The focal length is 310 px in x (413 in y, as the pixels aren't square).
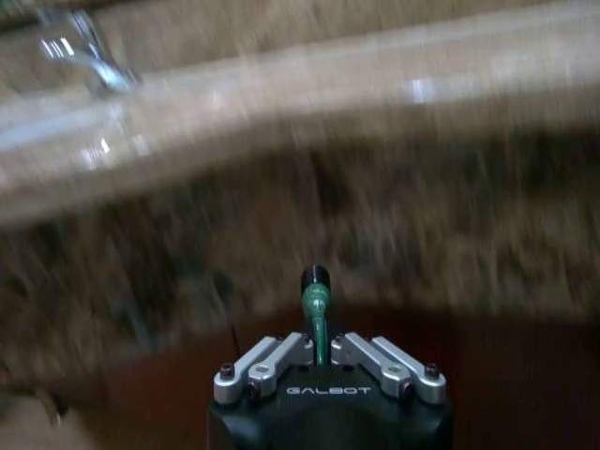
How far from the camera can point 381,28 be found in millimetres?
529

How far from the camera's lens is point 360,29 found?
0.537 meters

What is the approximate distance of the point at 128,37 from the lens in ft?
2.063
